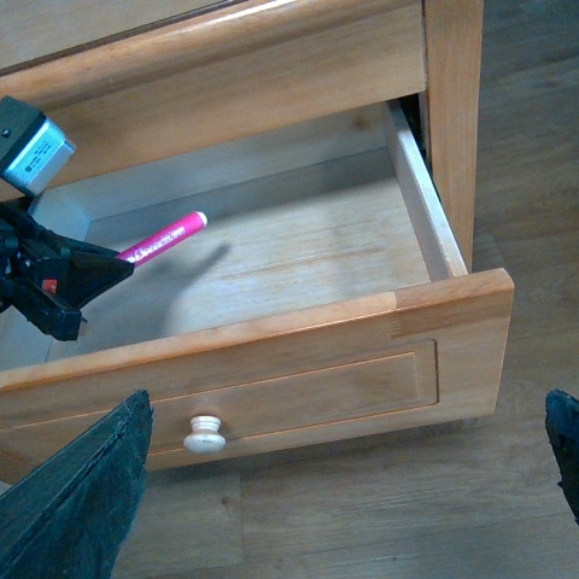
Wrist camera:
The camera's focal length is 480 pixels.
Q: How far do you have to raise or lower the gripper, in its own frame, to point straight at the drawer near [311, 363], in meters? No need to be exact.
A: Move the gripper 0.09 meters down.
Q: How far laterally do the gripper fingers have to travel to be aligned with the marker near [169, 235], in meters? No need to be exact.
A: Something like 0.12 meters to the left.
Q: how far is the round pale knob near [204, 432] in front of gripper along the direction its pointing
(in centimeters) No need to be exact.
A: Looks like 13 centimeters.
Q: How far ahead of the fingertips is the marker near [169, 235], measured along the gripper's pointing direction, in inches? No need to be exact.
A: 12 inches ahead.
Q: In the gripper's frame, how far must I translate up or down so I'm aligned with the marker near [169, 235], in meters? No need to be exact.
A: Move the gripper 0.09 meters down.
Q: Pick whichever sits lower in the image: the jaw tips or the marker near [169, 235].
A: The jaw tips are lower in the image.
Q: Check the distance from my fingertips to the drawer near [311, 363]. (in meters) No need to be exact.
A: Close to 0.16 meters.
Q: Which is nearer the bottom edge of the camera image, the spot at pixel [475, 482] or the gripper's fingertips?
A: The spot at pixel [475, 482] is nearer the bottom of the camera image than the gripper's fingertips.
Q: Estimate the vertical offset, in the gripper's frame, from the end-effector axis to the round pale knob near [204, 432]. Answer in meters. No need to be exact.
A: It's 0.15 meters down.
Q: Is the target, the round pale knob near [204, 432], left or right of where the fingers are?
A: Left.
